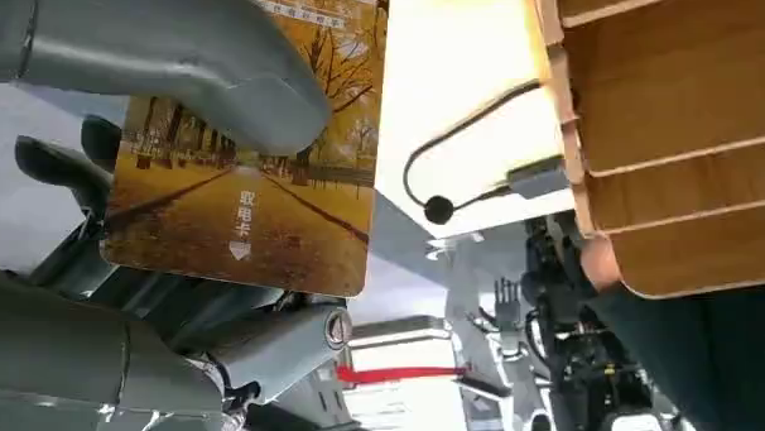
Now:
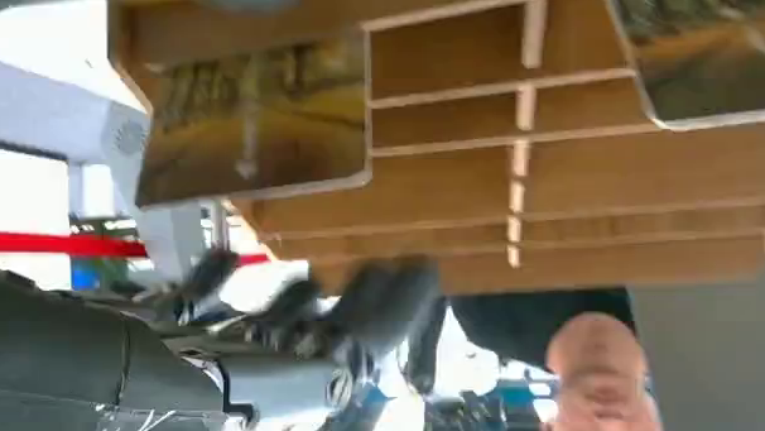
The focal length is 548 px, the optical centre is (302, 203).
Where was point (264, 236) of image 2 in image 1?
[586, 161]
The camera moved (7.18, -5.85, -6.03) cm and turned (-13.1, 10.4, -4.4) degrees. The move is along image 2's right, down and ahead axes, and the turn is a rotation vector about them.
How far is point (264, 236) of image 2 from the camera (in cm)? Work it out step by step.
In image 1: (586, 161)
Lens distortion: small
With the camera's turn undone = (586, 161) rotated by (13.1, -10.4, 4.4) degrees = (484, 56)
Shift in x = 484 − 264 = 220 px
Pixels from centre = 484 − 302 = 182 px
Depth = (focal length × move right − pixels from centre × move ahead) / shift = (548 × 7.18 − 182 × (-6.03)) / 220 = (3934.64 − (-1097.46)) / 220 = 5032.1 / 220 = 22.9 cm
